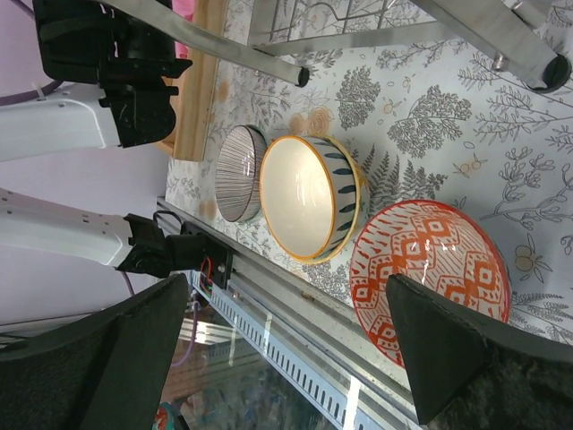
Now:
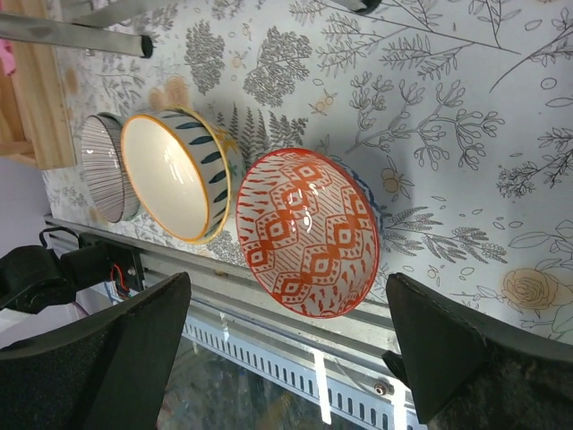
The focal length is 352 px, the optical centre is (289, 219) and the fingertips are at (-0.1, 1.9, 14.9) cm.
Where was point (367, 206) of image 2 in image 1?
[502, 277]
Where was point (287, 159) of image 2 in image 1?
[424, 210]
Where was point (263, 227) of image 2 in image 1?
[375, 266]
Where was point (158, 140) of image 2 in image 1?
[297, 160]
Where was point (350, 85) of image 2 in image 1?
[504, 156]
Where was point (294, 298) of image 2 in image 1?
[389, 344]
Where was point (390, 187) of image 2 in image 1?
[522, 265]
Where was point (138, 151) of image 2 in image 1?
[275, 166]
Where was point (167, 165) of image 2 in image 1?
[295, 184]
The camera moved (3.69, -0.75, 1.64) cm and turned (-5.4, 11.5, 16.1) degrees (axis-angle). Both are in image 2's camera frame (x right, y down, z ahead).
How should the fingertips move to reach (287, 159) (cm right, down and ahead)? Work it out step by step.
Same point in image 1: (424, 210)
Lens distortion: small
Corrected for the turn = (424, 210) rotated by (5.4, -11.5, -16.1) degrees = (338, 152)
Parallax in x = 338 − 287 = 51 px
Pixels from centre = 338 − 289 = 49 px
Depth = (focal length × move right − pixels from centre × move ahead) / parallax = (352 × 3.69 − 49 × 1.64) / 51 = (1298.88 − 80.36) / 51 = 1218.52 / 51 = 23.9 cm
Right of the camera = (x − centre x) × depth / focal length = (287 − 289) × 23.9 / 352 = -0.1 cm
Down from the camera = (y − centre y) × depth / focal length = (159 − 219) × 23.9 / 352 = -4.1 cm
From the fingertips = (right, down, depth) − fingertips = (-0.1, -4.1, 23.9) − (-0.1, 1.9, 14.9) = (0.0, -6.0, 9.0) cm
If I closed now, would that point be between the fingertips? no
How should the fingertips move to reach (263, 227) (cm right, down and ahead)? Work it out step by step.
Same point in image 1: (375, 266)
Lens distortion: small
Corrected for the turn = (375, 266) rotated by (5.4, -11.5, -16.1) degrees = (308, 217)
Parallax in x = 308 − 263 = 45 px
Pixels from centre = 308 − 289 = 19 px
Depth = (focal length × move right − pixels from centre × move ahead) / parallax = (352 × 3.69 − 19 × 1.64) / 45 = (1298.88 − 31.16) / 45 = 1267.72 / 45 = 28.2 cm
Right of the camera = (x − centre x) × depth / focal length = (263 − 289) × 28.2 / 352 = -2.1 cm
Down from the camera = (y − centre y) × depth / focal length = (227 − 219) × 28.2 / 352 = 0.6 cm
From the fingertips = (right, down, depth) − fingertips = (-2.1, 0.6, 28.2) − (-0.1, 1.9, 14.9) = (-2.0, -1.3, 13.3) cm
If I closed now, would that point be between the fingertips? no
